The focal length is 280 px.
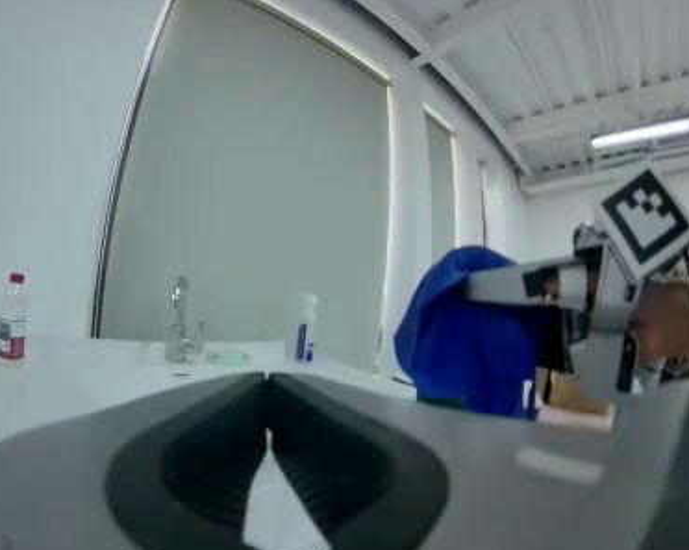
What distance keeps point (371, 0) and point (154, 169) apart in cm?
162.0

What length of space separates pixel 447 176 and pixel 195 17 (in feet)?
7.491

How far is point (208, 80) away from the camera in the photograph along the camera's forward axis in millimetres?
912

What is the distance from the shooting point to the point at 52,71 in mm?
401

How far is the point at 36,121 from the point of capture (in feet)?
1.317

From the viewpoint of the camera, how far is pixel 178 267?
90.0 cm

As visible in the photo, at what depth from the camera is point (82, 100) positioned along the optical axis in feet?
1.619

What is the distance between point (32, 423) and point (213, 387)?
45.1 centimetres

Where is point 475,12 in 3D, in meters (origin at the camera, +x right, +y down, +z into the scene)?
(1.015, -1.667, 1.409)

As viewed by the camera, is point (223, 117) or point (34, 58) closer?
point (34, 58)

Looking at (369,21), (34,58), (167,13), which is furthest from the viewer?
(369,21)

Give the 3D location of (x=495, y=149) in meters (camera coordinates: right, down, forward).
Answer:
(1.893, -1.430, 3.165)

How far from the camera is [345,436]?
3.00 inches

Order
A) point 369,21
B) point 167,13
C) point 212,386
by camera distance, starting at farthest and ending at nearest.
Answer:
point 369,21 > point 167,13 > point 212,386

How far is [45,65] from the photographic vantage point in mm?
378

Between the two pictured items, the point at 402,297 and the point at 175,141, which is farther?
the point at 402,297

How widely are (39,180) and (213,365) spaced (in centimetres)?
75.7

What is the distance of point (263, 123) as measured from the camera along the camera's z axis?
1.122 metres

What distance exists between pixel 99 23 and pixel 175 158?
0.596 m

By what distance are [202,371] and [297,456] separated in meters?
0.725

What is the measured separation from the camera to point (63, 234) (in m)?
0.514

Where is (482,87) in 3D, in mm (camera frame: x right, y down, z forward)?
(1422, -1691, 2331)

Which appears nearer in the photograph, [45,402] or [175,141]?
[45,402]
